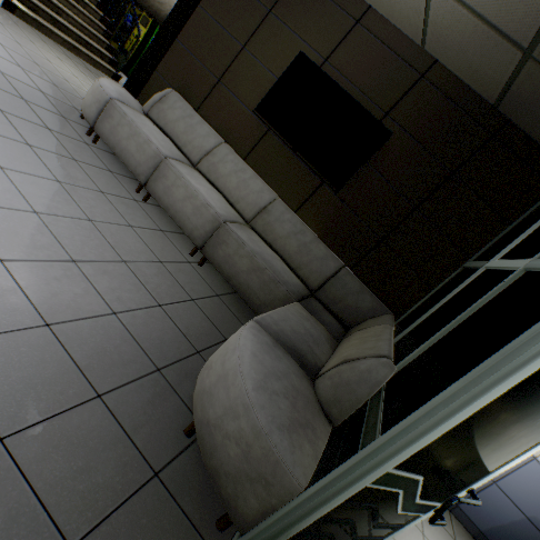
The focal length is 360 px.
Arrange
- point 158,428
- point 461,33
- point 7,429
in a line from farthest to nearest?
1. point 461,33
2. point 158,428
3. point 7,429

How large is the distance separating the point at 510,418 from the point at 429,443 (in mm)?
382

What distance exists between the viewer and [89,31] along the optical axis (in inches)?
317

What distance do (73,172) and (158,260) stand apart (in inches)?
48.1

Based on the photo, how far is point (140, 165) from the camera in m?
4.25

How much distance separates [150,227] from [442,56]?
11.6ft

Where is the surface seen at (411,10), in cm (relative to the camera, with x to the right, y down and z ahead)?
(137, -250, 366)

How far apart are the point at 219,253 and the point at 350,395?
7.56 feet

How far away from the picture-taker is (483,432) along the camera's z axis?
4.69 feet

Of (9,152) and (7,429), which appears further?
(9,152)

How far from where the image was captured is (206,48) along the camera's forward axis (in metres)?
4.94

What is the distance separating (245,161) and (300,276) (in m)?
1.73

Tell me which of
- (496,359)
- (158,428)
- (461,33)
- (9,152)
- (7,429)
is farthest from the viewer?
(461,33)

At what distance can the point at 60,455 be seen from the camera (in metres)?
1.46

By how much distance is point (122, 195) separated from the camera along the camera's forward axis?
401cm

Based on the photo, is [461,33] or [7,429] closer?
[7,429]

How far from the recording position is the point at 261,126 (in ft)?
15.4

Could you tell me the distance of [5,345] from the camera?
5.47 ft

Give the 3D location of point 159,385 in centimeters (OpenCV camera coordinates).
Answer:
(-70, 73, 219)

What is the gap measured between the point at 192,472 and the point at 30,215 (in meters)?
2.10

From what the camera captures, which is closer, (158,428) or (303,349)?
(158,428)

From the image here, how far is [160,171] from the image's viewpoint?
416 centimetres

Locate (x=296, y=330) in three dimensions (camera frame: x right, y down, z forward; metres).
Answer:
(0.20, 0.49, 2.80)
